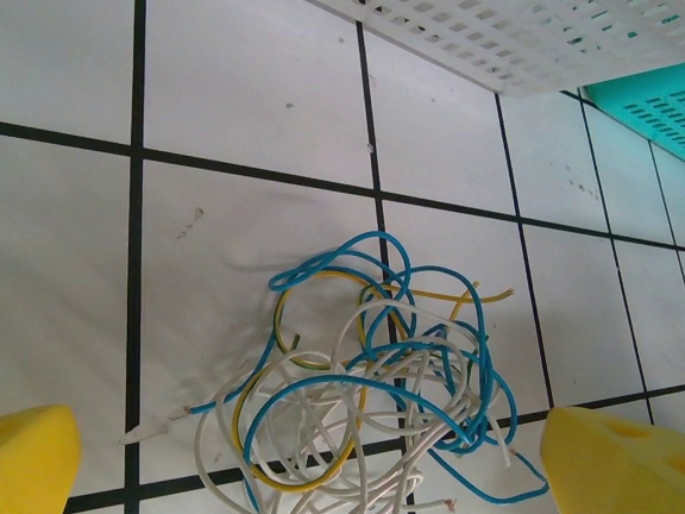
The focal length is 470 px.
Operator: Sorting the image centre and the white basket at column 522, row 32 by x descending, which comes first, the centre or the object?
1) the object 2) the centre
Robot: 1)
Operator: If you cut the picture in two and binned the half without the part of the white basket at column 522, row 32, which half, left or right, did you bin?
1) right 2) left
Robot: 2)
